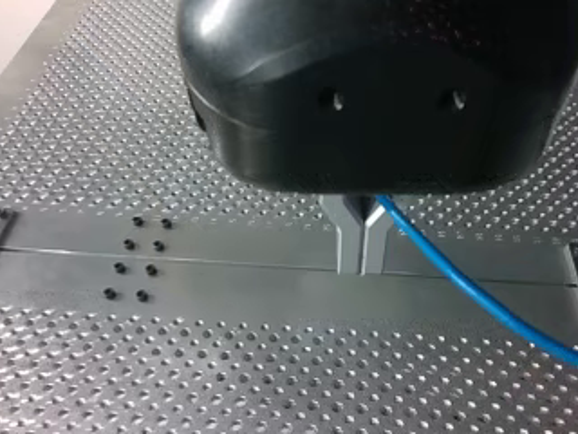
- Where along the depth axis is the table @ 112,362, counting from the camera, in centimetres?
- 47.8 cm
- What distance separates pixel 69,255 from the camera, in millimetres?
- 558 mm
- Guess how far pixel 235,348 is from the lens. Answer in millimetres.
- 484 mm
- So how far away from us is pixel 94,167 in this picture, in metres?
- 0.644 m
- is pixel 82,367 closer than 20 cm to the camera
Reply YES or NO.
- NO
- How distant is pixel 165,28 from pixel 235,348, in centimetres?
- 55.5 cm
